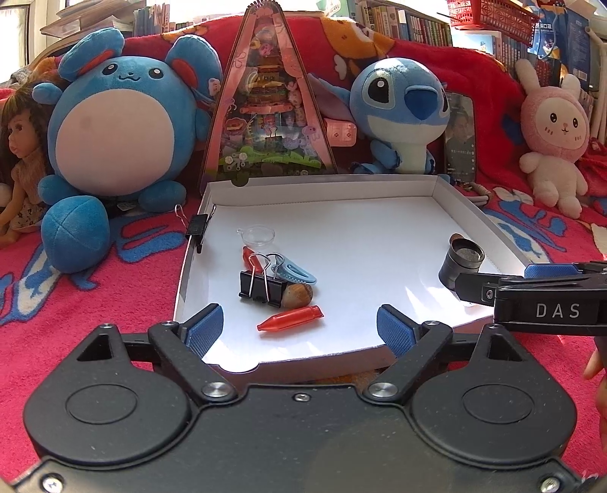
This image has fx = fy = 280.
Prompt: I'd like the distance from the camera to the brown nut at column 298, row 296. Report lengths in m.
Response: 0.193 m

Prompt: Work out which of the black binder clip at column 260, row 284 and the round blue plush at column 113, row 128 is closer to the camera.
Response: the black binder clip

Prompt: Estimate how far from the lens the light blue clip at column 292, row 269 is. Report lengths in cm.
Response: 22.2 cm

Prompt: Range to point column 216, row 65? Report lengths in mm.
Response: 277 mm

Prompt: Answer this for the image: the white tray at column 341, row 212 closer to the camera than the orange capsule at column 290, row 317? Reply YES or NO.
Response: NO

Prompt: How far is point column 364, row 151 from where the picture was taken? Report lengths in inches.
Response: 14.2 in

